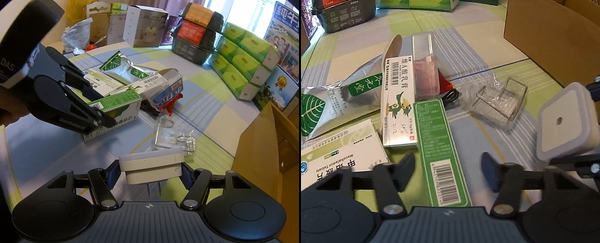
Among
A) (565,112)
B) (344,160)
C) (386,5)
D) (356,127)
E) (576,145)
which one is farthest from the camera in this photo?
(386,5)

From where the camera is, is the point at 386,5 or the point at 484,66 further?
the point at 386,5

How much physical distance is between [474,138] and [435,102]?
7.0cm

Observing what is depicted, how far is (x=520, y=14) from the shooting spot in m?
0.30

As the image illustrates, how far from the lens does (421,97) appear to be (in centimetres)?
22.2

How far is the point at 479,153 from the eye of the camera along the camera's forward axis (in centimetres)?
21.3

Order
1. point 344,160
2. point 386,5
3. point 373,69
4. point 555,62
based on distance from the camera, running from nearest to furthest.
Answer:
1. point 344,160
2. point 373,69
3. point 555,62
4. point 386,5

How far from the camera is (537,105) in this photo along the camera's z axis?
0.26 m

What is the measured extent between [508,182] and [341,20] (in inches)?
21.43

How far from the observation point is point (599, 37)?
17.3cm

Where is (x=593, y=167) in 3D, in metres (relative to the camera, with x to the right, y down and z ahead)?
(0.104, 0.035, 0.105)

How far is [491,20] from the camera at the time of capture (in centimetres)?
43.6

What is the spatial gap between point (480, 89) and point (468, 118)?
0.06m

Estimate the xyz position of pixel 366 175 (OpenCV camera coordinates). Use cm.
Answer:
(-4.4, 2.9, 9.0)

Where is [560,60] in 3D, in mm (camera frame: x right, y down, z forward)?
(183, -97, 262)

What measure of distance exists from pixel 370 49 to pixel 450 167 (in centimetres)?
32.5

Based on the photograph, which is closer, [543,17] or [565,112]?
[565,112]

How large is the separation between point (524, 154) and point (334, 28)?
21.40 inches

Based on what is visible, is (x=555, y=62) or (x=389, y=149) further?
(x=555, y=62)

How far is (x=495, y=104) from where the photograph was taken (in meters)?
0.26

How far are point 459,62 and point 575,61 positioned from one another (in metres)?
0.20

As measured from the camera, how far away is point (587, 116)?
4.74 inches

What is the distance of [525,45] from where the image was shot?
1.074 ft
